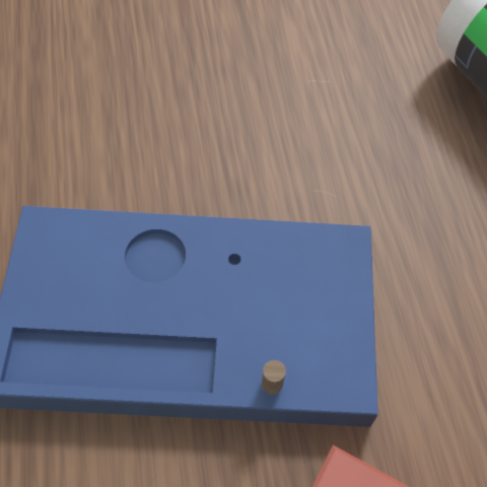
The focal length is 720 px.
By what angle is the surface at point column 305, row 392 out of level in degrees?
0 deg
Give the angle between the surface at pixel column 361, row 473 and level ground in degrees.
0 deg
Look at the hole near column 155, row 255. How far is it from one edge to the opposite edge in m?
0.025 m
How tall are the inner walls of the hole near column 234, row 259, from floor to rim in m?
0.004 m
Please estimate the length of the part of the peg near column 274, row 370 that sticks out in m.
0.014 m
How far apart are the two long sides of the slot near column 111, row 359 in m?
0.022 m
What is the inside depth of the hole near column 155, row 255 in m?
0.004 m
